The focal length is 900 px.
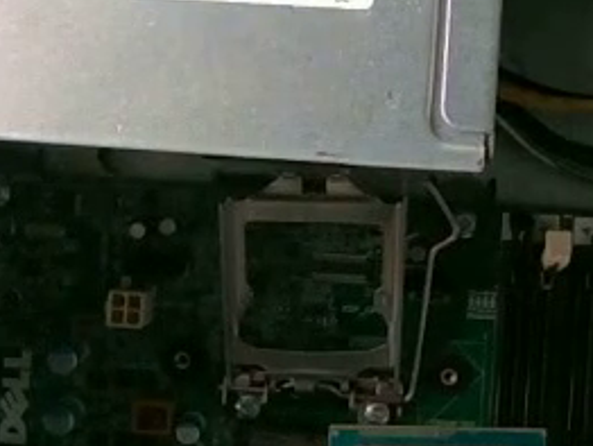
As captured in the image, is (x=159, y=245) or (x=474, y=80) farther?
(x=159, y=245)

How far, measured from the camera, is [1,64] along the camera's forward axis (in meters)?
0.114

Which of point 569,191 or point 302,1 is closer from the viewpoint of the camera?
point 302,1

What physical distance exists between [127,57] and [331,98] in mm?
26

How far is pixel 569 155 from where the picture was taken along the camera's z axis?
0.799 ft

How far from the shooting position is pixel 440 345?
0.254m

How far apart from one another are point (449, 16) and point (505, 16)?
0.515 feet

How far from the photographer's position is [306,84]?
112mm

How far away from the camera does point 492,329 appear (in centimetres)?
25.3

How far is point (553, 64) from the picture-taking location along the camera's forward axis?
25.7 cm

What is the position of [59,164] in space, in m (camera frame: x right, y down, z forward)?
(-0.067, -0.017, 0.263)

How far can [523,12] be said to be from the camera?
10.10 inches

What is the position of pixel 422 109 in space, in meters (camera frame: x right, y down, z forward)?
(0.016, -0.014, 0.111)

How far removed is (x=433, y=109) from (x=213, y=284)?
15.6cm

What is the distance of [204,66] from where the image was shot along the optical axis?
113 millimetres

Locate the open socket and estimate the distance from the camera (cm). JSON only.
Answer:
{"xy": [311, 288], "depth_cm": 25.6}

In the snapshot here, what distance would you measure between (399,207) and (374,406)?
0.201ft
